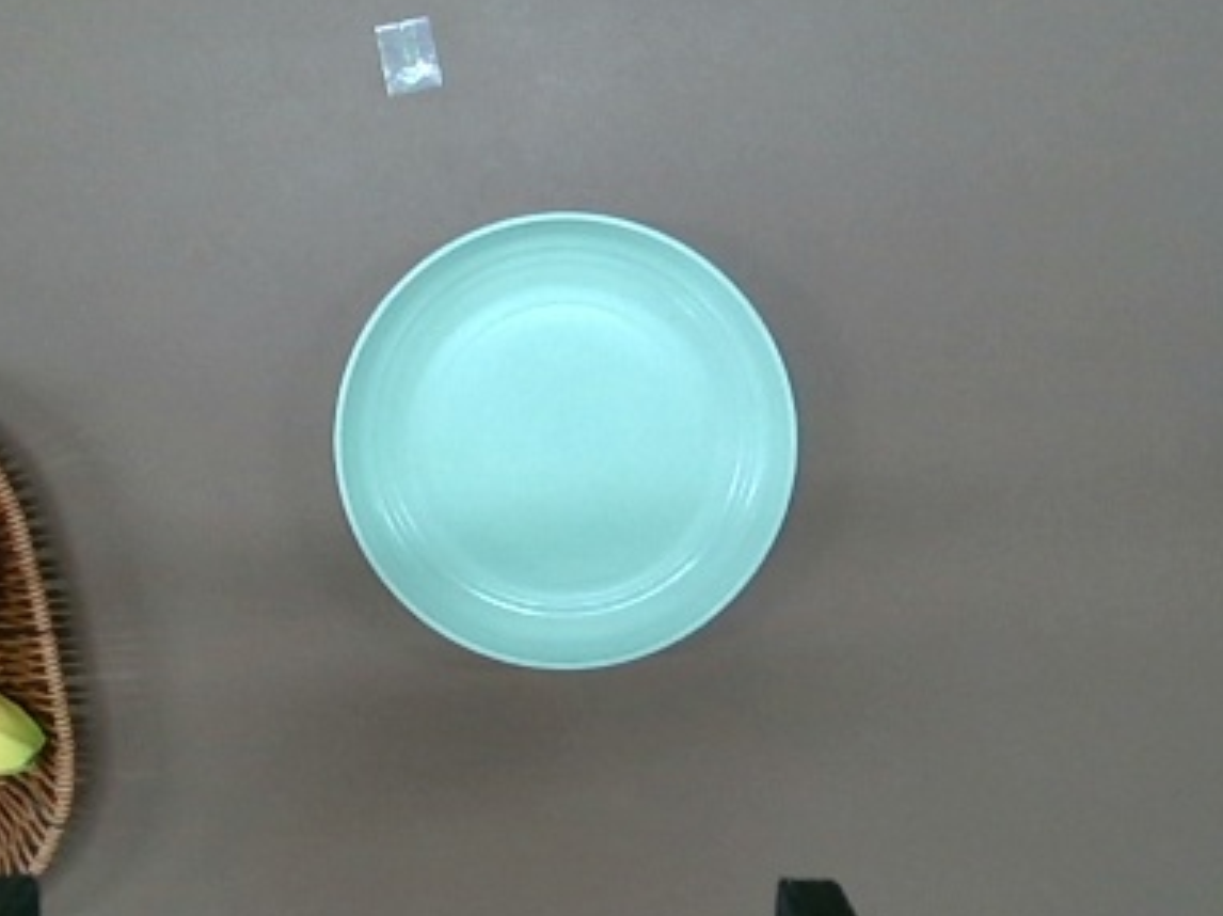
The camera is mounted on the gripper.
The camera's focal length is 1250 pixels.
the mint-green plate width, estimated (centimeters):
19.6
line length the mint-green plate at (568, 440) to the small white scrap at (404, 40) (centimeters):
18.7
